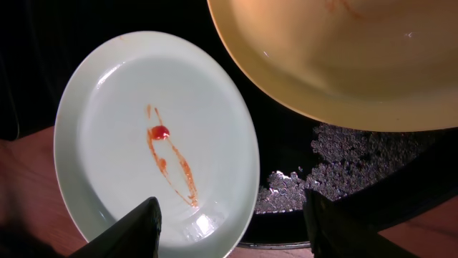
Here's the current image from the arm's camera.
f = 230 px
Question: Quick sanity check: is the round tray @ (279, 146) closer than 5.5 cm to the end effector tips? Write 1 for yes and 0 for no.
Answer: 0

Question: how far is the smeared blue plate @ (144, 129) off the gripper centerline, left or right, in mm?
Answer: Maybe 67 mm left.

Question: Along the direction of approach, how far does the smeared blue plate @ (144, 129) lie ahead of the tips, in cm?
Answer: Around 9.8 cm forward.

